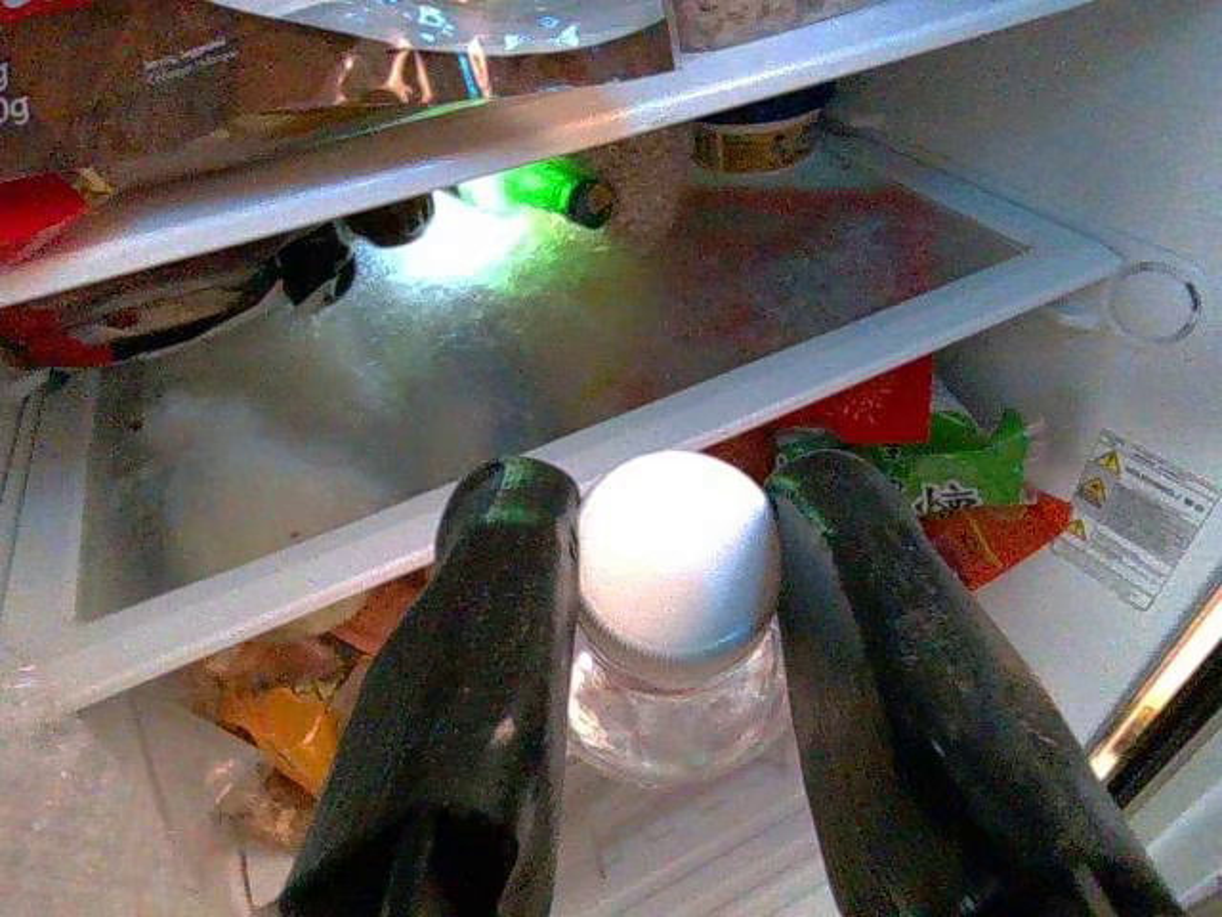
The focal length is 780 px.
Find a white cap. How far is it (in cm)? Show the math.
Position in the image: (678, 553)
Endpoints: (675, 451), (684, 686)
Apparent size = sqrt((684 - 675)^2 + (686 - 451)^2) = 235 px
Physical size ≈ 2.9 cm
Depth = focal length * physical size / apparent size = 780 * 2.9 / 235 = 9.6 cm
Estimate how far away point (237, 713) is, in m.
0.423
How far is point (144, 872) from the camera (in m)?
0.277
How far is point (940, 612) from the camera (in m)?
0.066
